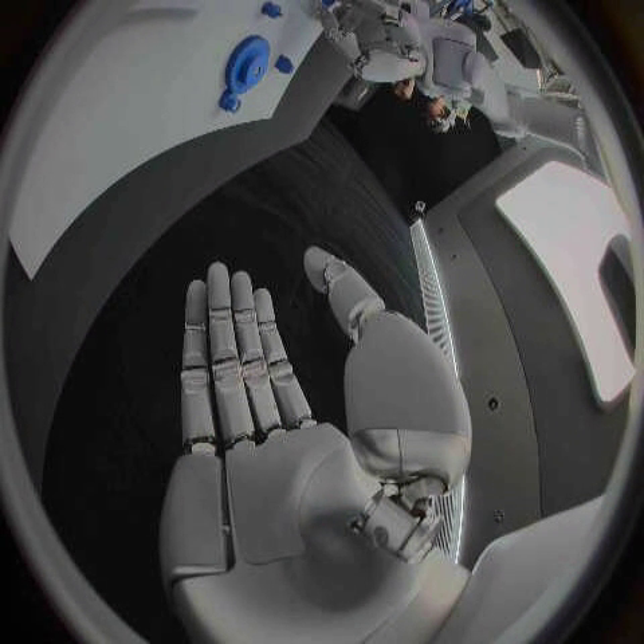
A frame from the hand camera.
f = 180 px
depth reading for the surface at column 239, row 134: 0.8 feet
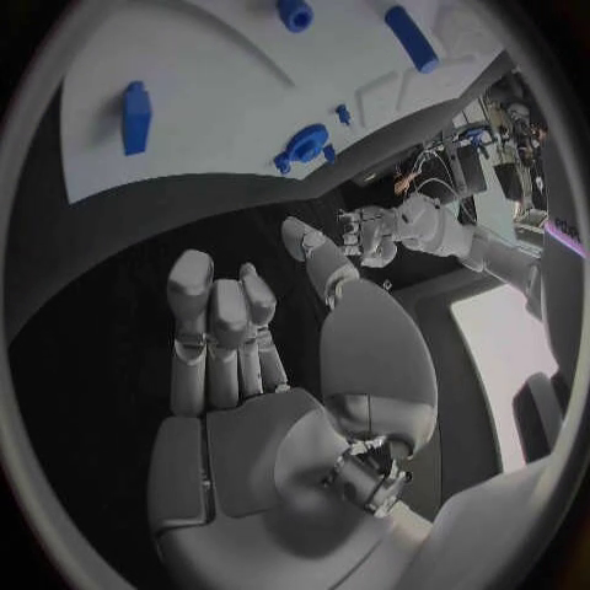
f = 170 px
depth reading for the surface at column 269, row 141: 0.5 feet
